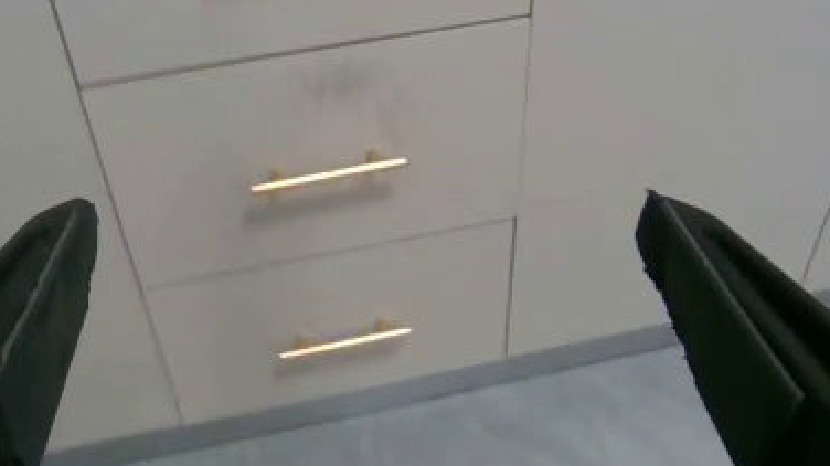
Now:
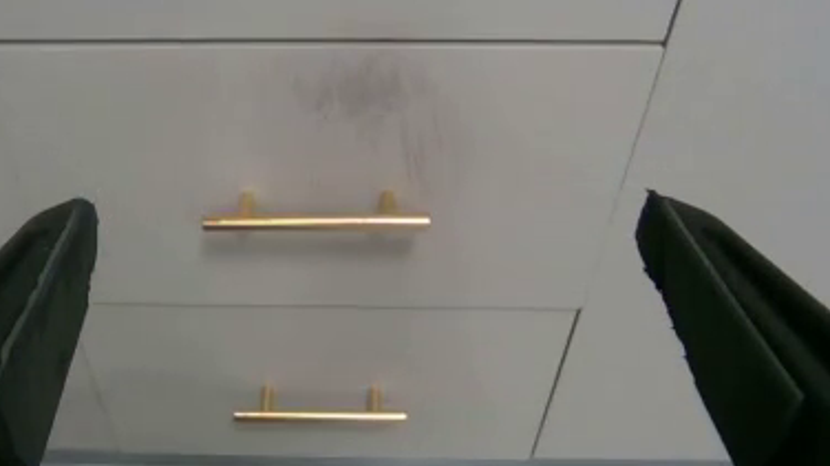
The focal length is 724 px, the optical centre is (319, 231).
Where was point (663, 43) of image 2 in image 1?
[528, 15]
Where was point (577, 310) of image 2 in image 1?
[513, 218]
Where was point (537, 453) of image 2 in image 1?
[510, 350]
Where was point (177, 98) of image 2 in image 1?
[223, 104]
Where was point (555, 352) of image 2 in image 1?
[504, 259]
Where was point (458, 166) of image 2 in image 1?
[414, 121]
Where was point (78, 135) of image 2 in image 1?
[154, 145]
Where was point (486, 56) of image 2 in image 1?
[421, 40]
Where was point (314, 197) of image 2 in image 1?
[320, 163]
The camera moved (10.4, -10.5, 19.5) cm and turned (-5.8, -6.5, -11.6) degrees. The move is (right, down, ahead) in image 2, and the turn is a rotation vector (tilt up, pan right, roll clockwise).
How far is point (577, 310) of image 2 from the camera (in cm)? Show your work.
Same point in image 1: (513, 218)
Lens distortion: small
Without the rotation = (513, 218) rotated by (5.8, 6.5, 11.6) degrees = (611, 192)
Disparity in y = 192 - 310 = -118 px
Pixels from centre = 192 - 231 = -39 px
Depth = (focal length * move down - pixels from centre * move ahead) / disparity = (724 * (-10.5) - (-39) * 19.5) / (-118) = (-7602 - (-760.5)) / (-118) = -6841.5 / (-118) = 58.0 cm
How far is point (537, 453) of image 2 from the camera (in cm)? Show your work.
Same point in image 1: (510, 350)
Lens distortion: small
Without the rotation = (510, 350) rotated by (5.8, 6.5, 11.6) degrees = (576, 324)
Disparity in y = 324 - 453 = -129 px
Pixels from centre = 324 - 231 = 93 px
Depth = (focal length * move down - pixels from centre * move ahead) / disparity = (724 * (-10.5) - 93 * 19.5) / (-129) = (-7602 - 1813.5) / (-129) = -9415.5 / (-129) = 73.0 cm
